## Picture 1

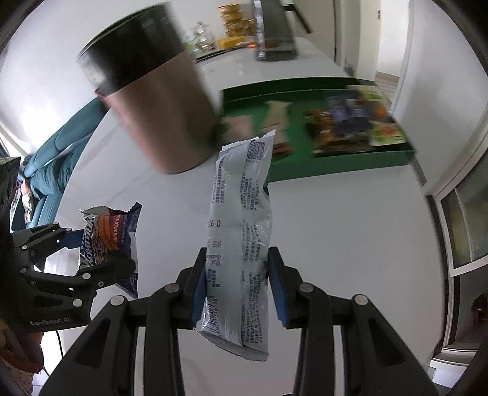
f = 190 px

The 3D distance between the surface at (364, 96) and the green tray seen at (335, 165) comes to 14 centimetres.
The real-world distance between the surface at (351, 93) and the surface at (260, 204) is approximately 26 centimetres.
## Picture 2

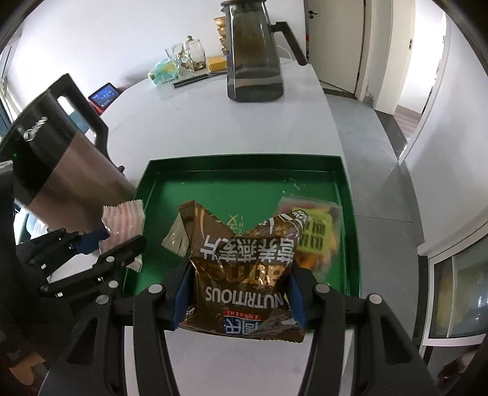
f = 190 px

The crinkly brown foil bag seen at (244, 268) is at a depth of 9 centimetres.
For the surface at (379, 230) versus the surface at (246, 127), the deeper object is the surface at (379, 230).
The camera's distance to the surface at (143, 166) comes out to 33 centimetres.
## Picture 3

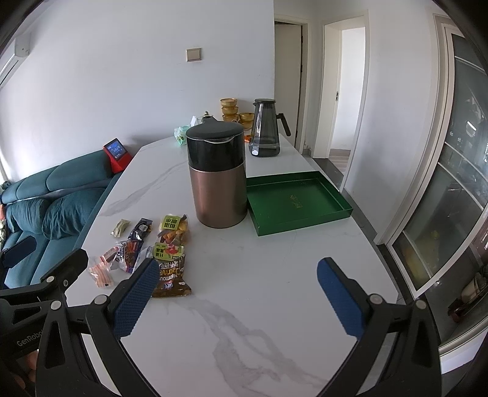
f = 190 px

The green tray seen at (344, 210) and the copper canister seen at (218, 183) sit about 36 centimetres from each other.
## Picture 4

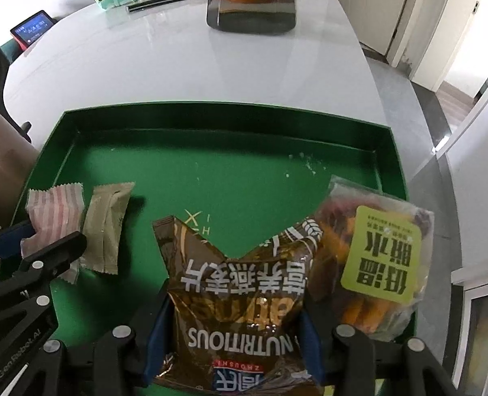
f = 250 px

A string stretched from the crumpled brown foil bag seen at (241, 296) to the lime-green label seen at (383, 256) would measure 7 centimetres.
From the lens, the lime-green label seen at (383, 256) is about 10 centimetres away.
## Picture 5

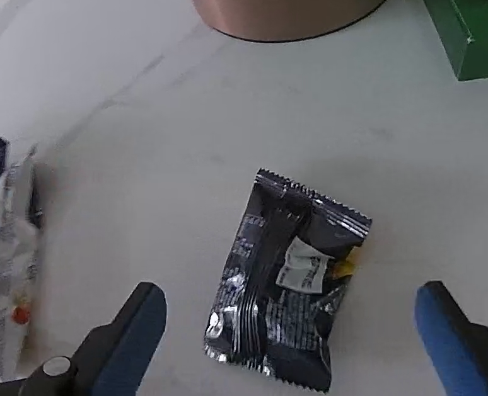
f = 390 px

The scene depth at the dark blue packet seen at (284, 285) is 15 centimetres.
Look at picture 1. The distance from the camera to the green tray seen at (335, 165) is 21 centimetres.
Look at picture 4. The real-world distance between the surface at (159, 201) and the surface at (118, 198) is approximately 3 centimetres.
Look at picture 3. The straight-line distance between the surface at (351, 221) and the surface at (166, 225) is 51 centimetres.
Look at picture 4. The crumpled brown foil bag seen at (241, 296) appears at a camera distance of 9 centimetres.
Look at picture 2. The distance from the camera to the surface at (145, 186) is 27 centimetres.
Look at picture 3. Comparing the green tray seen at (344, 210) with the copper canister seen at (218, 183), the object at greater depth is the green tray.
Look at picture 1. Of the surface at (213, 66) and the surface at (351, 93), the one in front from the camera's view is the surface at (351, 93).
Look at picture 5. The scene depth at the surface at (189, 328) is 18 centimetres.
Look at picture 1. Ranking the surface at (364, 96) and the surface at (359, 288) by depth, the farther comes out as the surface at (364, 96).
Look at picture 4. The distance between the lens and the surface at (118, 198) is 16 centimetres.
